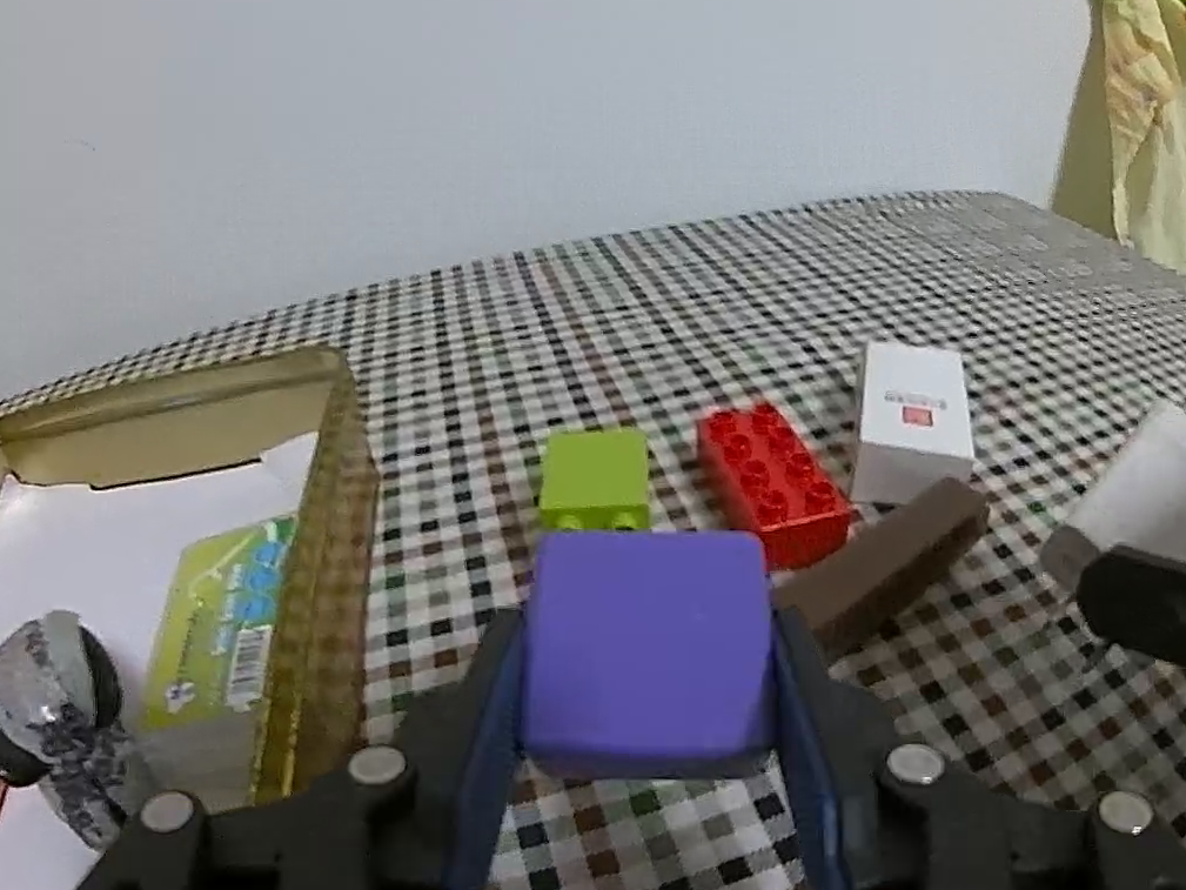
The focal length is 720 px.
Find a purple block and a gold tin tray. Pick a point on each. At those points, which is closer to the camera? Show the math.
Purple block: at (650, 633), depth: about 10.2 cm
Gold tin tray: at (219, 415), depth: about 21.9 cm
Comparison: 10.2 < 21.9
Closer to the camera: purple block
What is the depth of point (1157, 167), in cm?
46.1
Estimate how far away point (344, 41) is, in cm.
30.4
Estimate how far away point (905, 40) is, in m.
0.42
